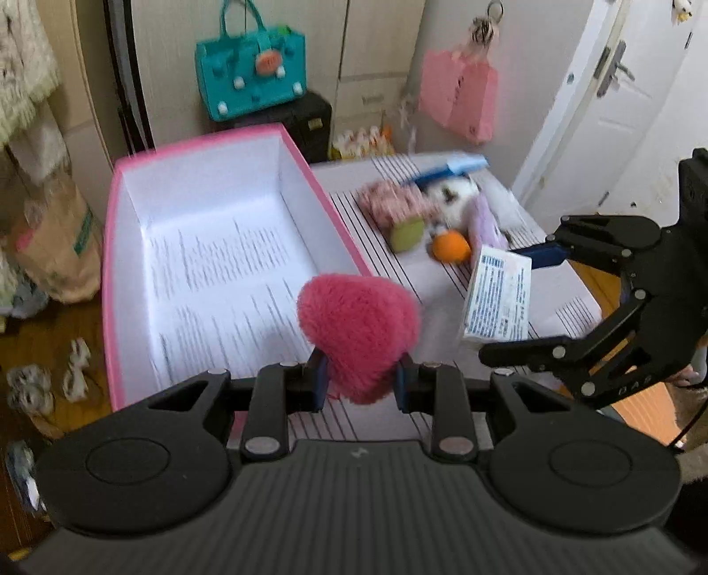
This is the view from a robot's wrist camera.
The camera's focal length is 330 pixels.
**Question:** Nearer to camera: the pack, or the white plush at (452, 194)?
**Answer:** The pack

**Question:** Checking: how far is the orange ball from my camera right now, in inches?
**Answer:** 15.4 inches

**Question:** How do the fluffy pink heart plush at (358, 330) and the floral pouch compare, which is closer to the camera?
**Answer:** The fluffy pink heart plush

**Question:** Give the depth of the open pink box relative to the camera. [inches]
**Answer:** 8.7 inches

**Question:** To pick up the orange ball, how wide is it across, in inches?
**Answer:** 2.0 inches

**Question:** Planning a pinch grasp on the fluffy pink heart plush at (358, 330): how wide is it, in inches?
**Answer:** 1.8 inches

